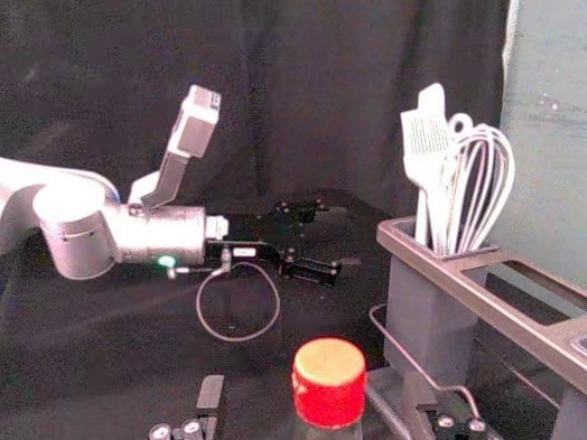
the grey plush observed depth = Grey plush not found.
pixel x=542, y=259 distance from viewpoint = 86.3 centimetres.
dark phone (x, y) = Dark phone not found.
